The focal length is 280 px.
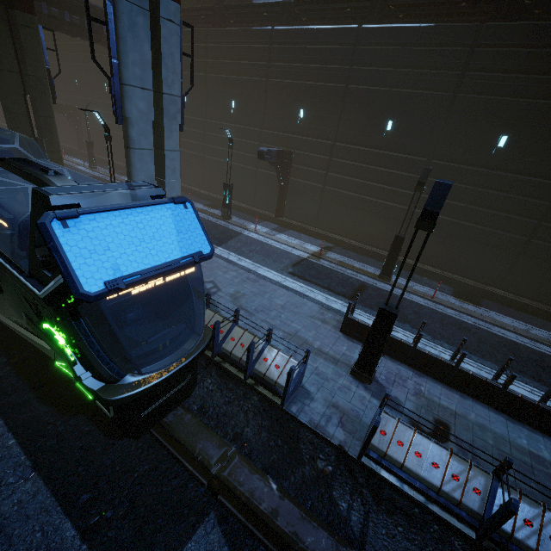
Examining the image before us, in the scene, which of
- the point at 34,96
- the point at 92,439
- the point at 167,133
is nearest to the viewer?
the point at 92,439

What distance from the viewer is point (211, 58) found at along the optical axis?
21.3 meters

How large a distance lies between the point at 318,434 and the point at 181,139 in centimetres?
2694

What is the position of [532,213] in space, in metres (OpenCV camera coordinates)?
(13.06, -3.17, 14.00)

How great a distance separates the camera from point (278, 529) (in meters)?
5.09

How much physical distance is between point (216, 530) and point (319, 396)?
3.55m

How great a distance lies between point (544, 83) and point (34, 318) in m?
20.5

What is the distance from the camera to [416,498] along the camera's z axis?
554 centimetres

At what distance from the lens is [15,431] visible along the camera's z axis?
6.51m

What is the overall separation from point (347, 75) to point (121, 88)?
44.6 feet

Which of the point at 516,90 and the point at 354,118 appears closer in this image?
the point at 516,90

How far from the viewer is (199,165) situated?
25625 millimetres

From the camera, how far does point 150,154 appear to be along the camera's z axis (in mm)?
10000

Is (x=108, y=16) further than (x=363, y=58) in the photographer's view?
No

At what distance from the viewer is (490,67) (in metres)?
13.2

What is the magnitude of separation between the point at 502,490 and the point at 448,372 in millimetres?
3677

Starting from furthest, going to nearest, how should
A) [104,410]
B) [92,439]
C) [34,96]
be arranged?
[34,96] > [92,439] > [104,410]

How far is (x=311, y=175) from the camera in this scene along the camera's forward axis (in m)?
19.8

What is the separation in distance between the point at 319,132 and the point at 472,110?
28.0 ft

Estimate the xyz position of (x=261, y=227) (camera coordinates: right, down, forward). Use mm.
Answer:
(-983, -3306, 19062)

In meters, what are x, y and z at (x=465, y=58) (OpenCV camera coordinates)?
(9.35, -10.67, 13.57)

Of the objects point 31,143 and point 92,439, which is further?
point 31,143

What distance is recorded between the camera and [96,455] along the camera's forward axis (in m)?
6.34
